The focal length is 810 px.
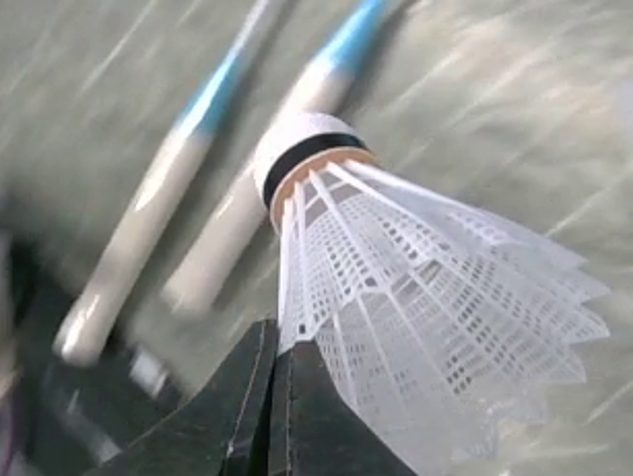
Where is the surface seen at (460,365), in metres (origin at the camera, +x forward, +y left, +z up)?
(0.160, -0.028, -0.025)

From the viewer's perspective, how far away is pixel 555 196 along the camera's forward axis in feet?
1.251

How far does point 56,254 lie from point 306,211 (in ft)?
1.406

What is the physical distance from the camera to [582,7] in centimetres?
38.4

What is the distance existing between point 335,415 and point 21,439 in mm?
500

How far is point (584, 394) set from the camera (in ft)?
1.198

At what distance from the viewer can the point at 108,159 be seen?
0.535 m

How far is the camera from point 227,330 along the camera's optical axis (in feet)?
1.543

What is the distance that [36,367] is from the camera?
54.3 cm

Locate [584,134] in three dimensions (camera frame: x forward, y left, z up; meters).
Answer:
(0.377, -0.124, 0.048)

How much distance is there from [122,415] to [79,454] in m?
0.044

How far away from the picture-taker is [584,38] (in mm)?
382

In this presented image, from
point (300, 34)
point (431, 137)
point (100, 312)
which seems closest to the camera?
point (431, 137)

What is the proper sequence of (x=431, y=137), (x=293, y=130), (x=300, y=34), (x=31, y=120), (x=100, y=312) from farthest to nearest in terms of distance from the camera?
(x=31, y=120) > (x=100, y=312) > (x=300, y=34) > (x=431, y=137) > (x=293, y=130)

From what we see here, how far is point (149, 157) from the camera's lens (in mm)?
516

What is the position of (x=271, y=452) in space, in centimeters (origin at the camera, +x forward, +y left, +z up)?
(9.0, 0.5, -2.4)

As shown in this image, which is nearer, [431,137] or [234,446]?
[234,446]

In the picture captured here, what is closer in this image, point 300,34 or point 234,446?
point 234,446

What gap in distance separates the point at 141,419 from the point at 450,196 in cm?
23.5

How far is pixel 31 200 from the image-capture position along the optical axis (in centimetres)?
57.1

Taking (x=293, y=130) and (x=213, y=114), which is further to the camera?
(x=213, y=114)

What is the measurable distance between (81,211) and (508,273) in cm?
43.0

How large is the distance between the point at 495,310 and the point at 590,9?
0.268 meters
